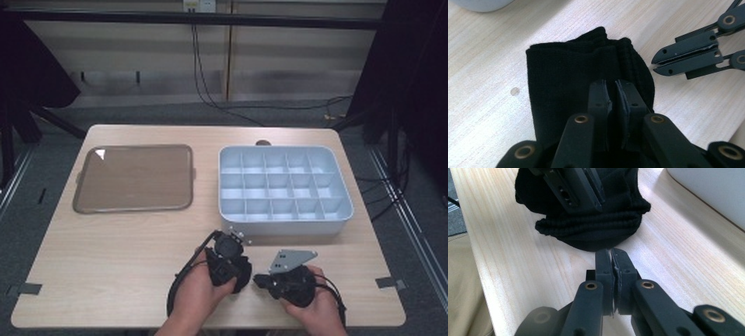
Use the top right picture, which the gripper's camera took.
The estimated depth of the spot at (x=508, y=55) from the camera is 0.123m.
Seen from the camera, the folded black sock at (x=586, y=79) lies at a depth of 0.096m.
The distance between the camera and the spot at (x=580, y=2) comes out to 0.136m.
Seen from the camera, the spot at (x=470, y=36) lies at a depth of 0.121m.
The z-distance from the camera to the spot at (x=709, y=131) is 0.140m.
